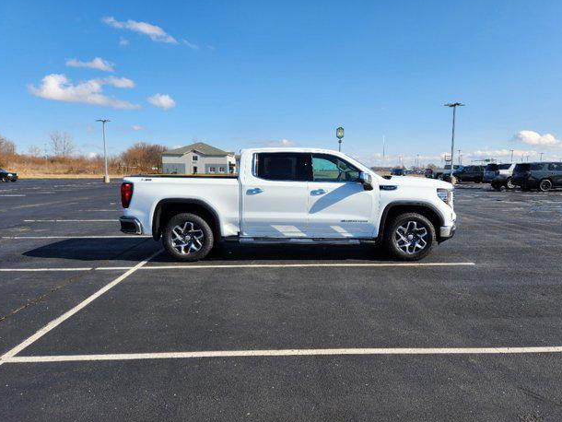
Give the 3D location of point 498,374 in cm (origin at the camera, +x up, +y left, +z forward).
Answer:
(-131, -175, 285)

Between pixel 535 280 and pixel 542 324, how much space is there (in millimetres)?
1802

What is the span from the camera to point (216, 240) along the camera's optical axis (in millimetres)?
6379

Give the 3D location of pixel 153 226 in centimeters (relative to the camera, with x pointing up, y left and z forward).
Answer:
(-26, 221, 625)

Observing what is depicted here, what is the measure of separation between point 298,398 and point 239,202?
395 centimetres

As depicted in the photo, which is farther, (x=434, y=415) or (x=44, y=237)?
(x=44, y=237)

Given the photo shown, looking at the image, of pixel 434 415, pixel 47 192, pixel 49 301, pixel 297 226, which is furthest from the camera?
pixel 47 192

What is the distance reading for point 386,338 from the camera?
11.4 ft

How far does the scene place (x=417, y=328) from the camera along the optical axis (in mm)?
3679

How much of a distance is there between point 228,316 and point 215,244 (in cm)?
261

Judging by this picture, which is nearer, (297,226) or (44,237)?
(297,226)

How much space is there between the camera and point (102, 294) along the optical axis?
475cm

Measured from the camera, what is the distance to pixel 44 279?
5.42 m

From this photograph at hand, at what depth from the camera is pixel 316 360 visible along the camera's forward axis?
10.1ft

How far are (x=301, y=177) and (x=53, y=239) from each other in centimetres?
634

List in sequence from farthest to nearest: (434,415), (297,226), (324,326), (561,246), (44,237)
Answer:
(44,237)
(561,246)
(297,226)
(324,326)
(434,415)

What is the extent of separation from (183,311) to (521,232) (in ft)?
29.0

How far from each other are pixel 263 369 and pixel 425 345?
152 centimetres

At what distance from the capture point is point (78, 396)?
8.62ft

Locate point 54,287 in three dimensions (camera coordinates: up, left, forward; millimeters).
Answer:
(-1069, 3141, 5022)

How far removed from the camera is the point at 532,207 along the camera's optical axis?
14770mm

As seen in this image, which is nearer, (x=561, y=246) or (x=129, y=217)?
(x=129, y=217)

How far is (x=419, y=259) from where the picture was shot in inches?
251
